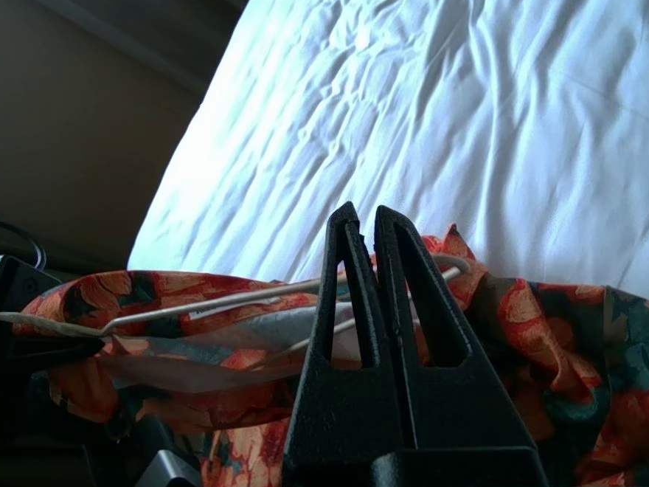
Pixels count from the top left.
how far away is the spot at column 152, row 126 from the camera in this shot
(A) 63.8 inches
(B) 101.2 inches
(A)
For this image, is the spot at column 184, row 292 less than 6 inches away from the camera?
(A) No
(B) Yes
(A)
Work out how far the spot at column 220, row 32 is from the camera's viewpoint.
(A) 41.3 inches
(B) 70.1 inches
(C) 118.8 inches
(B)
Compared with the spot at column 513, row 319, is the spot at column 303, row 215 farther from the camera?
(A) No
(B) Yes
(B)
Could you tell me how far apart the spot at column 152, row 126 and the spot at column 614, row 91 really are?
(A) 17.0 inches
(B) 60.2 inches
(C) 31.9 inches
(D) 9.0 inches
(B)
Let me check the distance from the spot at column 163, row 407 to the spot at column 513, row 319.
(A) 2.9 inches
(B) 5.4 inches
(C) 9.9 inches
(D) 1.6 inches
(C)
